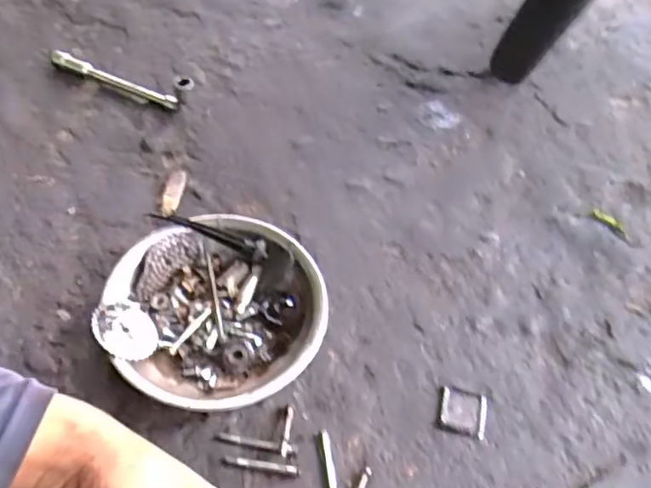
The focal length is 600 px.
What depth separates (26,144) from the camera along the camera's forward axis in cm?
73.0

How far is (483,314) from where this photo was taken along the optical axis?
2.027ft

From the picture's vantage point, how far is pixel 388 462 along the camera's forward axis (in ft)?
1.683

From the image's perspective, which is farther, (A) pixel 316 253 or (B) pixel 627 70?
(B) pixel 627 70

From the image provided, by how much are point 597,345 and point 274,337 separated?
0.315m

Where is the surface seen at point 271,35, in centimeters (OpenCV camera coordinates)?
(-8.2, -30.7, 89.9)

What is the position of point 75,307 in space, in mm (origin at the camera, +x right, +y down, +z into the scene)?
(-257, 65, 589)

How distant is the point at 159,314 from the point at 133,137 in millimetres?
286

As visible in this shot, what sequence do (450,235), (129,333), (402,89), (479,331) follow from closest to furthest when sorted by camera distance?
1. (129,333)
2. (479,331)
3. (450,235)
4. (402,89)

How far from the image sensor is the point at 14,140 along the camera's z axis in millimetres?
729

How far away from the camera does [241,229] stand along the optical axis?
2.046 ft

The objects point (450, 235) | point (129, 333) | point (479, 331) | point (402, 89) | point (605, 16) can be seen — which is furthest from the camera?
point (605, 16)

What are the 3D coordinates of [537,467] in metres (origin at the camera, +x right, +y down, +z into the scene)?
(0.181, 0.193, 0.522)

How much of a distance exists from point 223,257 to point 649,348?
42.7 centimetres

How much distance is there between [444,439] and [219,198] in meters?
0.367

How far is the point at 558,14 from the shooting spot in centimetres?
59.0

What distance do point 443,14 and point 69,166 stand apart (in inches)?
23.01

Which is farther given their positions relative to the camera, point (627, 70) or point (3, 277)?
point (627, 70)

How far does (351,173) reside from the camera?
2.378 feet

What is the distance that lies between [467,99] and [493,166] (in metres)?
0.127

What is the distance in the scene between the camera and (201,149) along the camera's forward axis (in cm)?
74.8

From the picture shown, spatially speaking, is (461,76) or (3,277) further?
(461,76)

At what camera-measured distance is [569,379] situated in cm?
58.0
